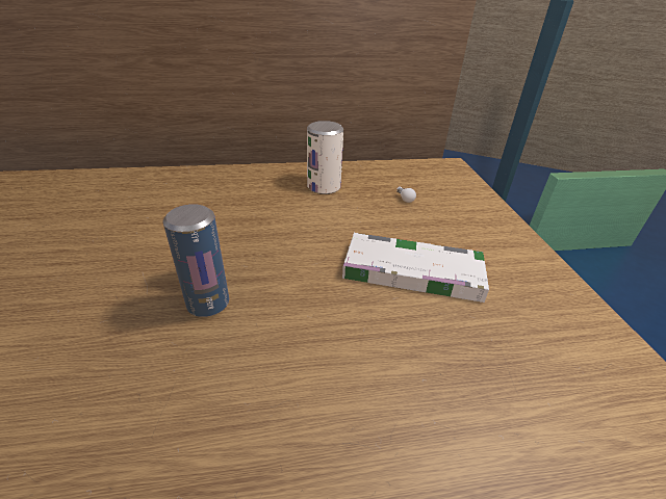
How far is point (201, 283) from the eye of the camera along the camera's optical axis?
1.432 feet

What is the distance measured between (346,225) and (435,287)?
0.20 meters

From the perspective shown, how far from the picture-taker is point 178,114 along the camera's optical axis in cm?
86.7

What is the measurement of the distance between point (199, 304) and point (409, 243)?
1.002 feet

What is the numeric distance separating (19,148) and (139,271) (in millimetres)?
600

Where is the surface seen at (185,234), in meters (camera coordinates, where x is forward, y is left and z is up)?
(0.395, 0.152, 0.016)

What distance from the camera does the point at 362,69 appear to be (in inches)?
34.06

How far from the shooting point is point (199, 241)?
0.41 meters

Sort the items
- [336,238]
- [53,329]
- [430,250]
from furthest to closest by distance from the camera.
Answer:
[336,238] → [430,250] → [53,329]

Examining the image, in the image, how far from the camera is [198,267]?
0.42m

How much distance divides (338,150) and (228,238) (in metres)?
0.25

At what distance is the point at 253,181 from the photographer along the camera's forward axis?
770 millimetres

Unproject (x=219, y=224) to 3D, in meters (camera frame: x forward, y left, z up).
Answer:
(0.642, 0.191, 0.043)

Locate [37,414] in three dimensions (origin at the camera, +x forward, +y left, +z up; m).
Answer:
(0.367, 0.282, -0.158)

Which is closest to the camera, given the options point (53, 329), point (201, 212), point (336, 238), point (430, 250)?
point (201, 212)

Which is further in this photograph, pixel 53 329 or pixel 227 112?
pixel 227 112

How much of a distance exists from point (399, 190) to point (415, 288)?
0.26 meters

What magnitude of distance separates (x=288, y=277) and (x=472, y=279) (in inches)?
9.85

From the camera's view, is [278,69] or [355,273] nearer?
[355,273]

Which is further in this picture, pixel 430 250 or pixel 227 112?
pixel 227 112

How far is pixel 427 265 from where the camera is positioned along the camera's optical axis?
1.741 ft

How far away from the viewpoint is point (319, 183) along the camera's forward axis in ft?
2.35

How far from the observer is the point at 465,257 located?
1.801 feet
